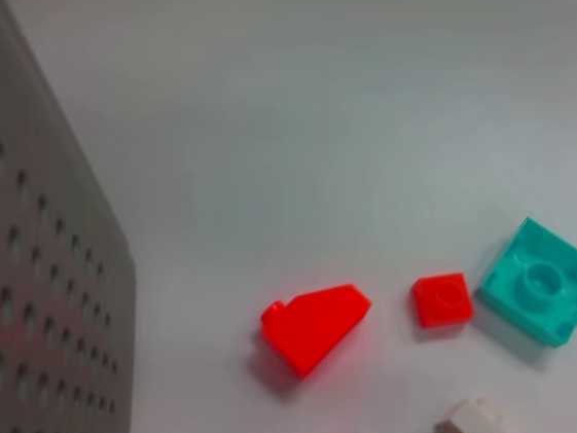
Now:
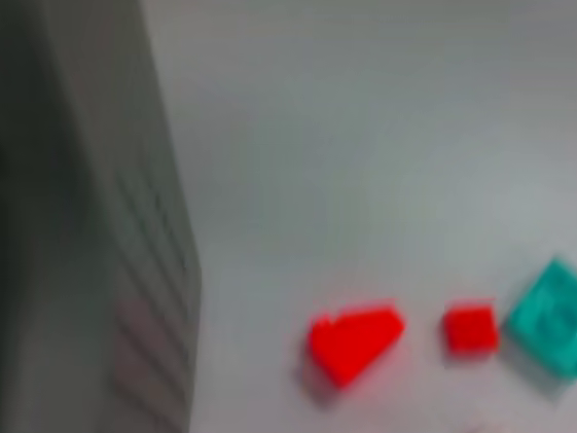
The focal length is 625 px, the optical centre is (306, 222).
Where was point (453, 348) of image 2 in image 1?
[423, 321]
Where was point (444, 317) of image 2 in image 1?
[412, 288]
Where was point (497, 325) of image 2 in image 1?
[470, 293]
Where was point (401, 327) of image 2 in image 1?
[366, 303]
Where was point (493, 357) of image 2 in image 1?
[468, 328]
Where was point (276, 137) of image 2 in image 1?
[213, 100]
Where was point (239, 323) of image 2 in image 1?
[182, 313]
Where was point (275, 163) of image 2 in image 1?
[213, 129]
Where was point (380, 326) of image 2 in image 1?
[341, 303]
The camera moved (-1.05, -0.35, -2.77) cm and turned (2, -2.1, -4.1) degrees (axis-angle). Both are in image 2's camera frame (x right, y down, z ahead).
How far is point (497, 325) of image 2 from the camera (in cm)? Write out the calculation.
Match in image 1: (470, 293)
Lens distortion: small
Without the rotation = (470, 293) rotated by (-2, 2.1, 4.1) degrees = (489, 329)
Parallax in x = 489 − 497 = -8 px, too small to triangulate
Depth ≈ 24.3 cm
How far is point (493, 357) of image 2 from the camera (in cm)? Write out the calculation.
Match in image 1: (468, 328)
Lens distortion: small
Without the rotation = (468, 328) rotated by (-2, 2.1, 4.1) degrees = (485, 364)
Parallax in x = 485 − 493 = -8 px, too small to triangulate
Depth ≈ 23.9 cm
